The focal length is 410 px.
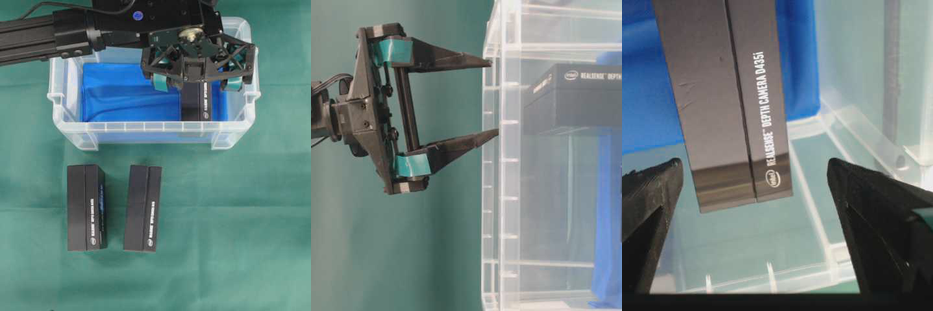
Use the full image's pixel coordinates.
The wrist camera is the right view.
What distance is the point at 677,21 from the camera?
0.177 m

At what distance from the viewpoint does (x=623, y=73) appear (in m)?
0.274

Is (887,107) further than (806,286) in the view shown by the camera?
Yes

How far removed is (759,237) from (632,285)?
0.359 ft

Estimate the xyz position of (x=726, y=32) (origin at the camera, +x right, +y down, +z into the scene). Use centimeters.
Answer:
(-2.3, -5.5, 18.3)

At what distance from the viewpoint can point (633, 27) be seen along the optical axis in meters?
0.263

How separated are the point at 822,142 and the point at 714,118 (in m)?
0.117

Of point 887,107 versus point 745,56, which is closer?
point 745,56

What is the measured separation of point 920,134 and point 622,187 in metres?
0.129

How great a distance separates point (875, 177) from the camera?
5.23 inches

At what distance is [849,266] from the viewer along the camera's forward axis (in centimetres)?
20.8

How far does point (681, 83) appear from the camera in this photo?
0.625 feet

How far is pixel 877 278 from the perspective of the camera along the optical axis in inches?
4.96

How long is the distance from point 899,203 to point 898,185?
16 mm

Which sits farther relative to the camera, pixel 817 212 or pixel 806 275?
pixel 817 212

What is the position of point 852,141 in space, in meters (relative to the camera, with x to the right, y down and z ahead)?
(0.049, -0.010, 0.273)

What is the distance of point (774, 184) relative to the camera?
228mm
